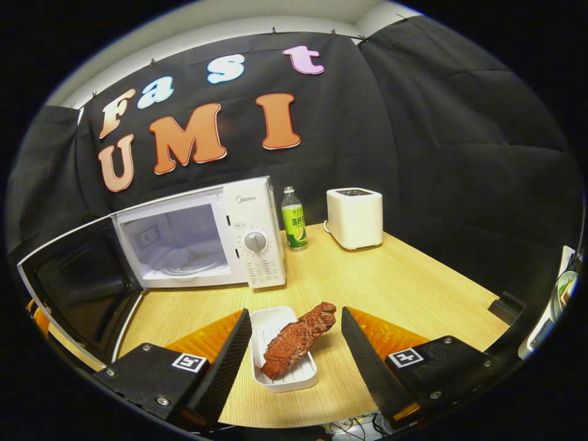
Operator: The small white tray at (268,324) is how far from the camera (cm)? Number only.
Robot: 25.5
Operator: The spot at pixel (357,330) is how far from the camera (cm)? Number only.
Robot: 10.5
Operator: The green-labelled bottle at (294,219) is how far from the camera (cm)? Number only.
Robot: 57.1
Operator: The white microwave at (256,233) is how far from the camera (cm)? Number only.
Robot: 35.5
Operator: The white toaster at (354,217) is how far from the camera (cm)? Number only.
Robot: 49.9
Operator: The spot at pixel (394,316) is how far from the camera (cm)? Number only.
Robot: 25.3
